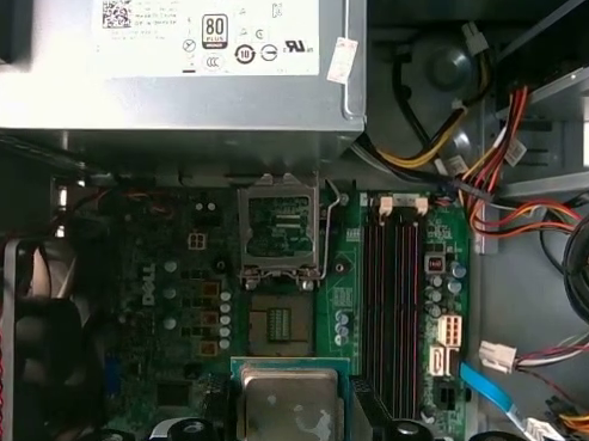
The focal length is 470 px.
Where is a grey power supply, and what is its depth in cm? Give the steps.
Pixel: (175, 29)
Opposite edges: (14, 45), (364, 45)
Span in pixels = 364 - 14 = 350 px
True span ~ 12.0 cm
Distance = focal length * true span / span in pixels = 470 * 12.0 / 350 = 16.1 cm
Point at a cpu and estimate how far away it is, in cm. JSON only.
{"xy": [288, 417], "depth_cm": 15.0}
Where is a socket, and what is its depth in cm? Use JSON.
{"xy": [281, 322], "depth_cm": 29.6}
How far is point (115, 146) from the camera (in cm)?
20.2
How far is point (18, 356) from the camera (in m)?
0.172
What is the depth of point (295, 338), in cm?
29.5
